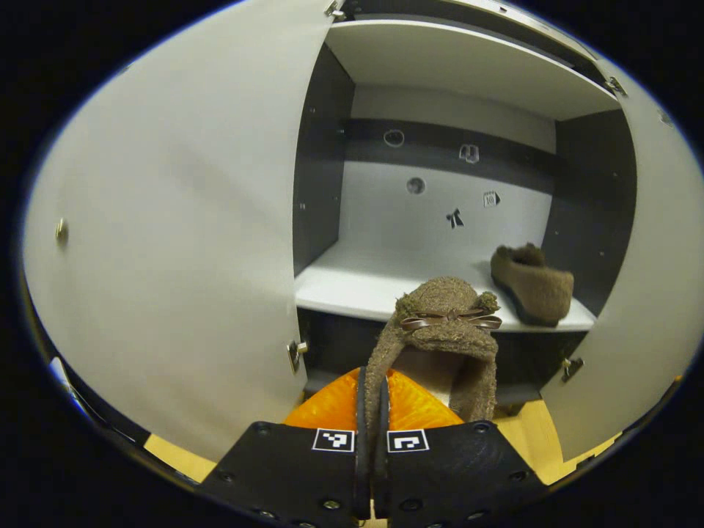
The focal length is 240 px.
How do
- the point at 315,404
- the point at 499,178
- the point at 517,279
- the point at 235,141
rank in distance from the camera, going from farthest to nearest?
the point at 499,178 > the point at 517,279 > the point at 235,141 > the point at 315,404

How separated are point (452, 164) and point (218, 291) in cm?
51.8

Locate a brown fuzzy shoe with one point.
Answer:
(446, 323)

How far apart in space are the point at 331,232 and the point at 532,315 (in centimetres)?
42.7

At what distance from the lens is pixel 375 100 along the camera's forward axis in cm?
41.7

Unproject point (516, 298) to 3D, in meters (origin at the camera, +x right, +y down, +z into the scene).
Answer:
(0.248, 0.059, 0.289)

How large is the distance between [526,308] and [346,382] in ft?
0.972

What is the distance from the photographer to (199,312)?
15.3 cm

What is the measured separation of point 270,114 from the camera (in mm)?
177

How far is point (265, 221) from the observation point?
23.0 cm

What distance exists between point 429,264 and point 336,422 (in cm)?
45.9

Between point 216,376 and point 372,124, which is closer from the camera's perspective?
point 216,376

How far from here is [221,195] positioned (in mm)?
160

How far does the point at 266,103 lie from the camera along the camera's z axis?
0.162 meters

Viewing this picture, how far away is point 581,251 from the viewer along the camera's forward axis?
0.292 meters

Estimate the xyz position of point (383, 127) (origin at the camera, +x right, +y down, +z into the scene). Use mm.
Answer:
(62, -351, 444)

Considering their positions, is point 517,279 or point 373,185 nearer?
point 517,279

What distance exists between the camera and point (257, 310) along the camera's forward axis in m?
0.236
